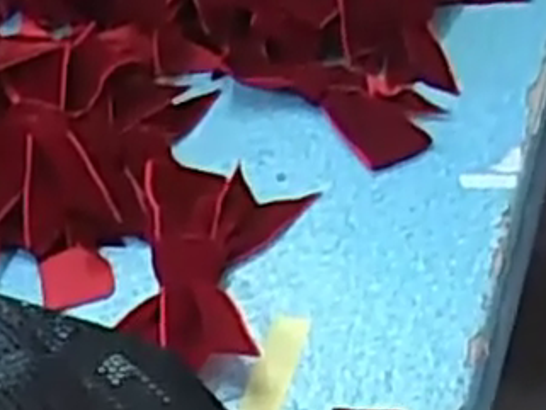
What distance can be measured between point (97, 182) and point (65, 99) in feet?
0.21

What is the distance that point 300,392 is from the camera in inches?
18.52

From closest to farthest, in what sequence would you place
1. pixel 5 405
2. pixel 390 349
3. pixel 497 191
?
pixel 5 405 < pixel 390 349 < pixel 497 191

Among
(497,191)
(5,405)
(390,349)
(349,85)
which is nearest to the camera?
(5,405)

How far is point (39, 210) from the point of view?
1.803 feet

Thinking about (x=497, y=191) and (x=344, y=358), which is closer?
(x=344, y=358)

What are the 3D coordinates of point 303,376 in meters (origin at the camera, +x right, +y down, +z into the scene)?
(0.013, 0.072, 0.476)

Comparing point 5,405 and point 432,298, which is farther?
point 432,298

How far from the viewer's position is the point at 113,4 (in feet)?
2.23

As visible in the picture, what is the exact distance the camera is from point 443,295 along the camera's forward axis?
50.3 centimetres

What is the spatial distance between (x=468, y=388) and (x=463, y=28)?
0.27m

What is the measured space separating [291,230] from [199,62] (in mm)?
144

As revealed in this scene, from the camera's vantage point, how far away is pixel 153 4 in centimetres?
68.3

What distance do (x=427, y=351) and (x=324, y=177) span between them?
12.6 cm

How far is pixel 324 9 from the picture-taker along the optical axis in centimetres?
63.9

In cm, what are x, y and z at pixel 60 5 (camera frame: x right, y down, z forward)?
(-12.2, -11.4, 66.9)

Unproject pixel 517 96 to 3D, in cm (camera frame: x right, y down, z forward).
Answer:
(12.9, -5.7, 60.0)

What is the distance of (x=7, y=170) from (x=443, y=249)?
0.21m

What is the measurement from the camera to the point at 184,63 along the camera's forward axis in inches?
25.66

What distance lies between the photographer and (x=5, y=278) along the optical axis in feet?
1.79

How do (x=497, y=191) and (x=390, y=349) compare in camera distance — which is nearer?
(x=390, y=349)

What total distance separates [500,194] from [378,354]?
0.380 feet

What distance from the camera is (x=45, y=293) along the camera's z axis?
53.6 centimetres
